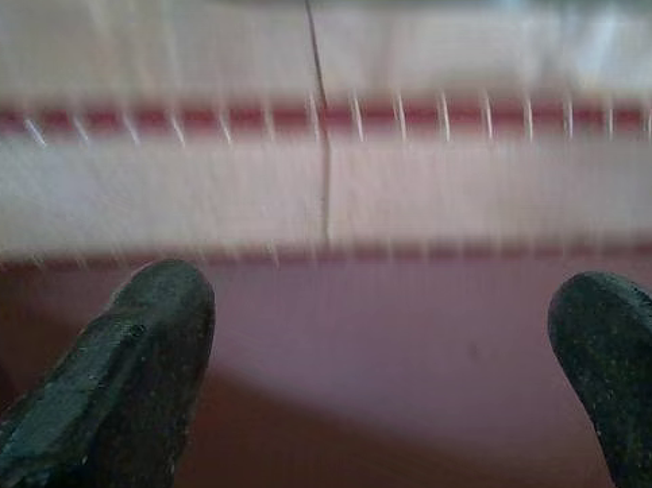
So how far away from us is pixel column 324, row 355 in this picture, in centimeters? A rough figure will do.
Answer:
40 cm
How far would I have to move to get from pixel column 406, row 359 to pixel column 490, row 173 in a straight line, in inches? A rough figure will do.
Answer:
8 in
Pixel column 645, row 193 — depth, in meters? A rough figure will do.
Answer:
0.29 m
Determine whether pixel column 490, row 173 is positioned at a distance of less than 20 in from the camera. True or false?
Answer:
true
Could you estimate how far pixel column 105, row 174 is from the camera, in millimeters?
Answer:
260 mm
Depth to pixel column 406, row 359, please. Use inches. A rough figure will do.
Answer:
16 in
